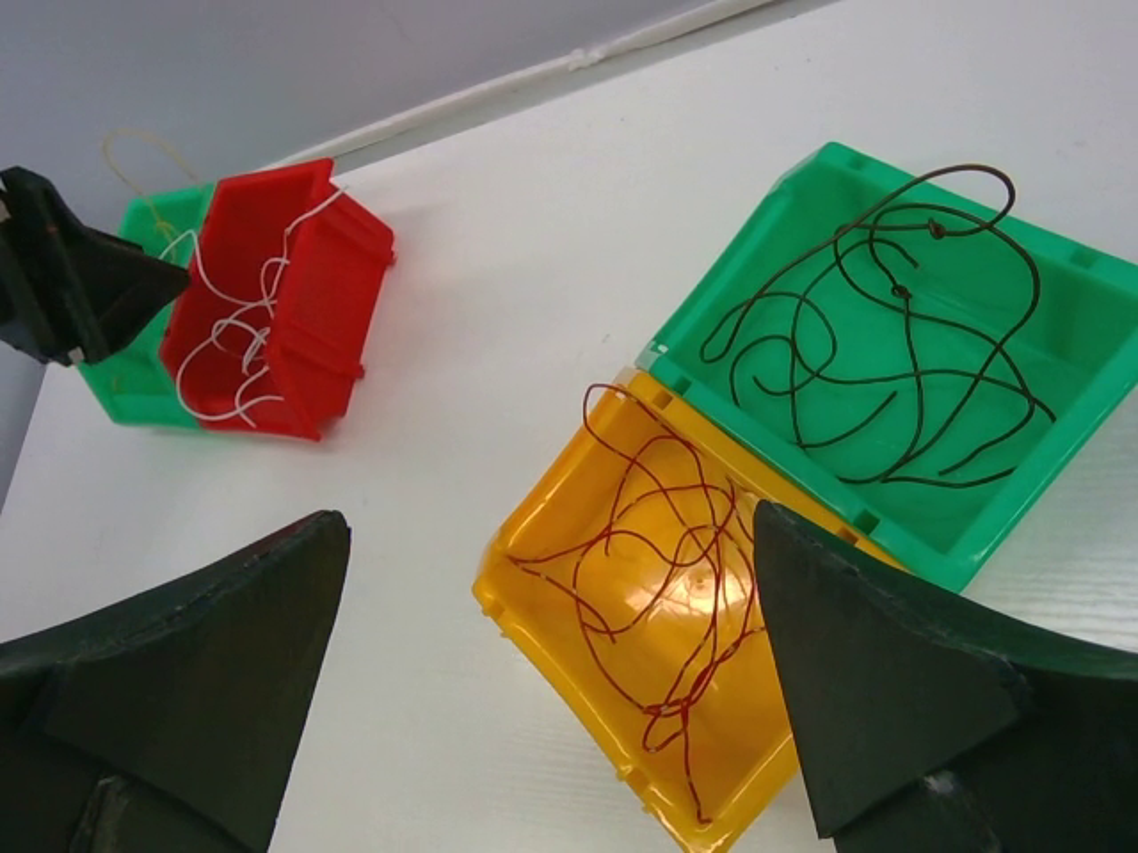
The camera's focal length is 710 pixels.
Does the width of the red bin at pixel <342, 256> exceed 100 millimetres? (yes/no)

Yes

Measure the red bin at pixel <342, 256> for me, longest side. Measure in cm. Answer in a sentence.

The real-world length of the red bin at pixel <342, 256> comes to approximately 19 centimetres.

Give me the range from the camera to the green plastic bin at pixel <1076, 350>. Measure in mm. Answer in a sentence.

The camera sees the green plastic bin at pixel <1076, 350> at a depth of 269 millimetres.

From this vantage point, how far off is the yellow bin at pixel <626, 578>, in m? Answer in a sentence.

In camera coordinates, the yellow bin at pixel <626, 578> has a depth of 0.35 metres.

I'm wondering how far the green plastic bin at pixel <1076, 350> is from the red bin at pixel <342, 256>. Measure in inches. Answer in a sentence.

Measured point to point, the red bin at pixel <342, 256> and the green plastic bin at pixel <1076, 350> are 16 inches apart.

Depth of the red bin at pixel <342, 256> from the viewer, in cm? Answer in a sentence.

The range from the camera to the red bin at pixel <342, 256> is 47 centimetres.

